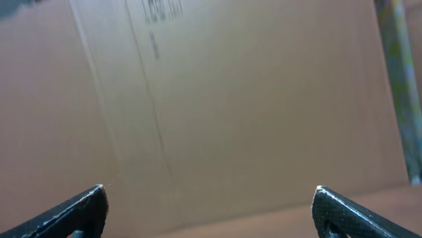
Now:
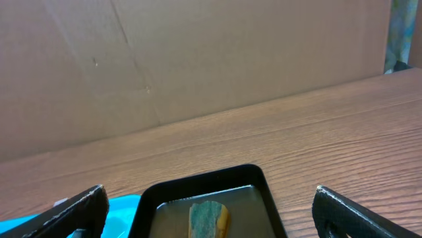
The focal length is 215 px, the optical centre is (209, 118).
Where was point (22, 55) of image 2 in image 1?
[76, 155]
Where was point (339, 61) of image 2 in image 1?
[359, 166]
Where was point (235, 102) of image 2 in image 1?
[260, 203]
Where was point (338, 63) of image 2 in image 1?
[359, 169]
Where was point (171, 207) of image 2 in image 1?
out of view
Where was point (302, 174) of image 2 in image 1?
out of view
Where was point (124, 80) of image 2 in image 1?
[156, 179]
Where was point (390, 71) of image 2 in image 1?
[417, 179]
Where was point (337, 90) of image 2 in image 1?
[364, 197]
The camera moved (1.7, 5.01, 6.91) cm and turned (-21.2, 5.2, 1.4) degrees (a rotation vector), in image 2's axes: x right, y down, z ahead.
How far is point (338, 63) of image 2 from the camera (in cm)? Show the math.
Match in image 1: (359, 169)
Lens distortion: small
Without the rotation = (359, 169) rotated by (21.2, -5.2, -1.4) degrees = (330, 85)
Shift in y = 85 - 63 = 22 px
Pixels from centre = 85 - 118 = -33 px
Depth = (focal length * move down - pixels from centre * move ahead) / shift = (215 * 5.01 - (-33) * 6.91) / 22 = (1077.15 - (-228.03)) / 22 = 1305.18 / 22 = 59.3 cm
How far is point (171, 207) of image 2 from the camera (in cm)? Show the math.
Match in image 1: out of view, so can't triangulate
Depth by eye ≈ 35.0 cm
